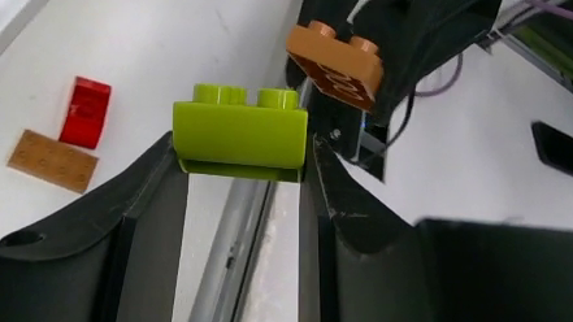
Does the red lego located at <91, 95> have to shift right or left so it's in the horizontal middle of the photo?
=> right
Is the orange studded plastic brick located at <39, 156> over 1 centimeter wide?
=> yes
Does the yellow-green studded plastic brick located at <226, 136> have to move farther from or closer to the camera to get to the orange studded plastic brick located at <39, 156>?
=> farther
